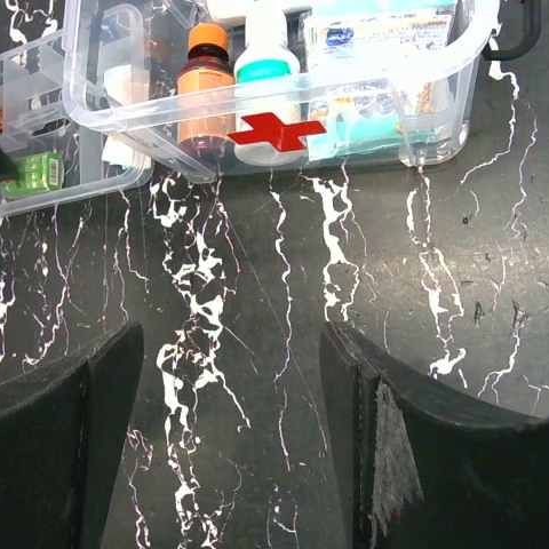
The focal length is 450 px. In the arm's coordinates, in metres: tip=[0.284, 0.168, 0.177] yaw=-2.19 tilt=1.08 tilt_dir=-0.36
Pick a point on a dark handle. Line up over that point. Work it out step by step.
Dark handle: at (519, 52)
Spot straight below the gripper: (341, 335)
Offset right in the image ≈ 0.117 m
Offset up in the image ≈ 0.170 m
Image right, in the arm's axes = (cos(yaw), sin(yaw)) = (cos(-2.19), sin(-2.19)) = (-0.580, -0.814)
Image up, in the arm's axes = (-sin(yaw), cos(yaw)) = (0.814, -0.580)
Move = offset right · image right + offset up · image up = 0.117 · (-0.580, -0.814) + 0.170 · (0.814, -0.580) = (0.071, -0.194) m
Goal = tip + move = (0.284, 0.168) + (0.071, -0.194) = (0.355, -0.026) m
Distance to move = √(0.071² + (-0.194)²) = 0.207 m
Lined up before the move (within 0.02 m)? 0.207 ≥ 0.02, so no
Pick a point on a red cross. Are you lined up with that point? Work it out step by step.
Red cross: at (270, 130)
Spot straight below the gripper: (341, 335)
Offset right in the image ≈ -0.021 m
Offset up in the image ≈ 0.115 m
Image right, in the arm's axes = (cos(yaw), sin(yaw)) = (cos(-2.19), sin(-2.19)) = (-0.580, -0.814)
Image up, in the arm's axes = (-sin(yaw), cos(yaw)) = (0.814, -0.580)
Move = offset right · image right + offset up · image up = -0.021 · (-0.580, -0.814) + 0.115 · (0.814, -0.580) = (0.106, -0.050) m
Goal = tip + move = (0.284, 0.168) + (0.106, -0.050) = (0.390, 0.118) m
Distance to move = √(0.106² + (-0.050)²) = 0.117 m
Lined up (within 0.02 m)? 0.117 ≥ 0.02, so no
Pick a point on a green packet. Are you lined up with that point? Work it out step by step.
Green packet: at (41, 170)
Spot straight below the gripper: (341, 335)
Offset right in the image ≈ -0.249 m
Offset up in the image ≈ 0.142 m
Image right, in the arm's axes = (cos(yaw), sin(yaw)) = (cos(-2.19), sin(-2.19)) = (-0.580, -0.814)
Image up, in the arm's axes = (-sin(yaw), cos(yaw)) = (0.814, -0.580)
Move = offset right · image right + offset up · image up = -0.249 · (-0.580, -0.814) + 0.142 · (0.814, -0.580) = (0.260, 0.120) m
Goal = tip + move = (0.284, 0.168) + (0.260, 0.120) = (0.544, 0.288) m
Distance to move = √(0.260² + 0.120²) = 0.286 m
Lined up (within 0.02 m)? 0.286 ≥ 0.02, so no
